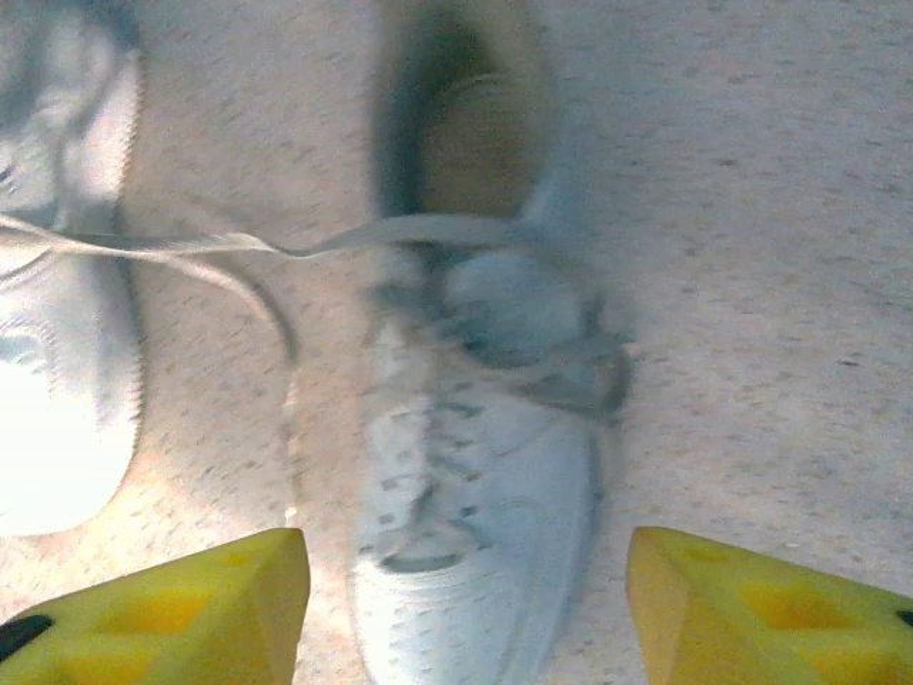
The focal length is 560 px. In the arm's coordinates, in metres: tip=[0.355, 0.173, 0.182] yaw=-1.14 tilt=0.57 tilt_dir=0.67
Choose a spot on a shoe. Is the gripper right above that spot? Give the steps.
Shoe: pixel (67, 331)
Going straight down, the gripper lands at: (512, 473)
Gap right in the image ~ -0.203 m
Gap up in the image ~ 0.058 m
Image right, in the arm's axes = (cos(yaw), sin(yaw)) = (cos(-1.14), sin(-1.14)) = (0.418, -0.909)
Image up, in the arm's axes = (-sin(yaw), cos(yaw)) = (0.909, 0.418)
Move = gap right * image right + gap up * image up = -0.203 * (0.418, -0.909) + 0.058 * (0.909, 0.418) = (-0.032, 0.209) m
Target = tip + move = (0.355, 0.173) + (-0.032, 0.209) = (0.323, 0.382) m
Length of the move = sqrt((-0.032)**2 + 0.209**2) = 0.211 m
Lined up (within 0.02 m)? 0.211 >= 0.02, so no
